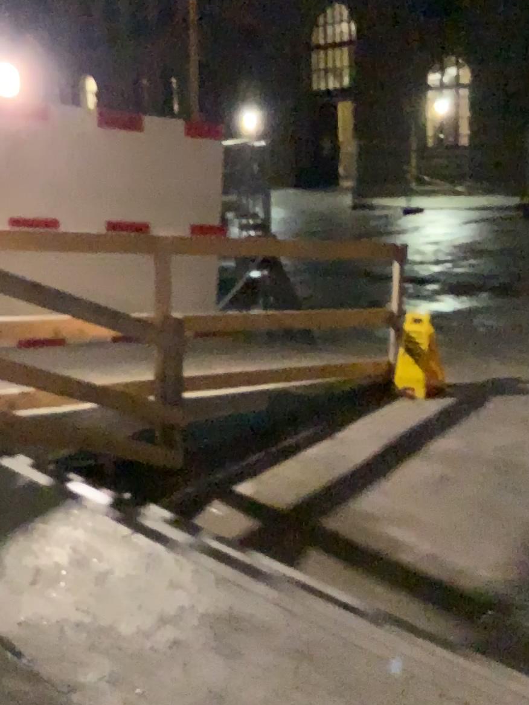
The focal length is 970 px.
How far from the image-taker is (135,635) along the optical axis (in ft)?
8.64

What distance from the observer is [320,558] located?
15.7 feet

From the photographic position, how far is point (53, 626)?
2.70 meters

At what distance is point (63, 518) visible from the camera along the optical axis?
11.6 feet

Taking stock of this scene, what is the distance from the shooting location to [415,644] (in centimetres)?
277

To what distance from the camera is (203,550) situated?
3.32 meters

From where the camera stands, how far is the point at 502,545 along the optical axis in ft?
16.5

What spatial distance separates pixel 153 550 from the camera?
321 centimetres
